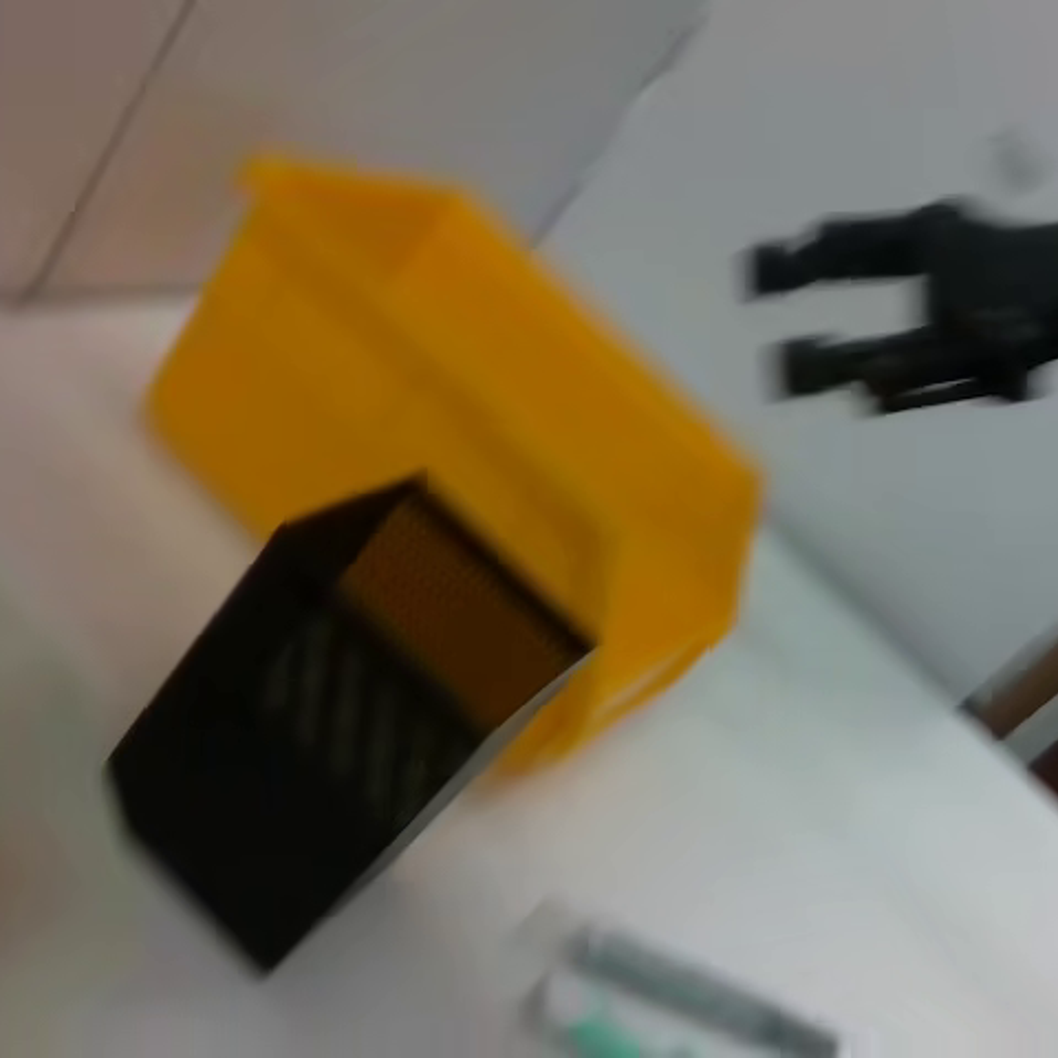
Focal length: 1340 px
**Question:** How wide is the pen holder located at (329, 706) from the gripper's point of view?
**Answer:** 7.3 cm

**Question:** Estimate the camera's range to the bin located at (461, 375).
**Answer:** 43.3 cm

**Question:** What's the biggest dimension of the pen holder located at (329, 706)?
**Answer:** 12.1 cm

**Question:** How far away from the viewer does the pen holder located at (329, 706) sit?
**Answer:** 32.6 cm

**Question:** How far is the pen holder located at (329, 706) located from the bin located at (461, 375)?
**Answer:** 14.4 cm

